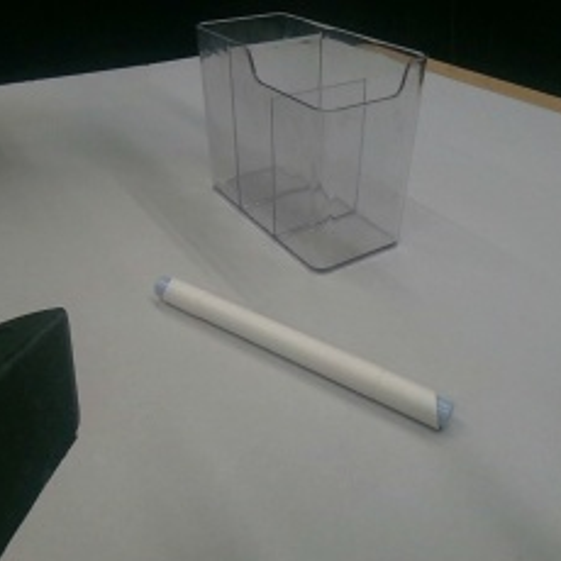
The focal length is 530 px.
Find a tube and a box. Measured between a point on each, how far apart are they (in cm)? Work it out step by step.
Tube: pixel (301, 352), depth ≈ 22.2 cm
Box: pixel (313, 135), depth ≈ 23.7 cm
Offset in the image plane ≈ 9.5 cm
Depth offset = 23.7 - 22.2 = 1.5 cm
Distance = √(offset in the image plane² + depth offset²) = √(9.5² + 1.5²) = 9.6 cm
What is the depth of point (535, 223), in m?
0.321
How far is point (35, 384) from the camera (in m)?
0.076
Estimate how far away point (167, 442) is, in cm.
19.6
